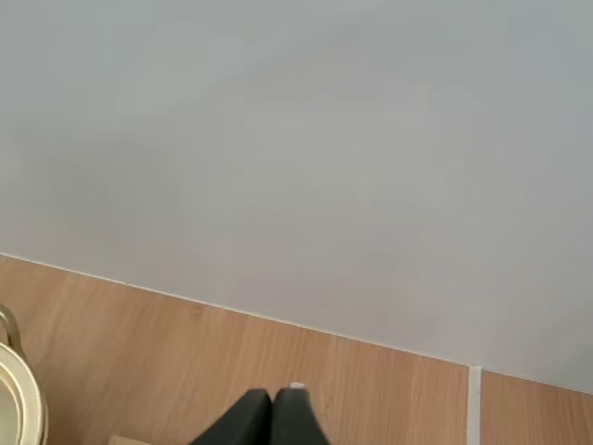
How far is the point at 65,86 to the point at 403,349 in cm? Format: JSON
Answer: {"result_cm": 35.6}
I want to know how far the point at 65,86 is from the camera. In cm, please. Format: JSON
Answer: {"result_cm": 35.9}
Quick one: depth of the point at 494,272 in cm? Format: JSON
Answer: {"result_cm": 38.9}
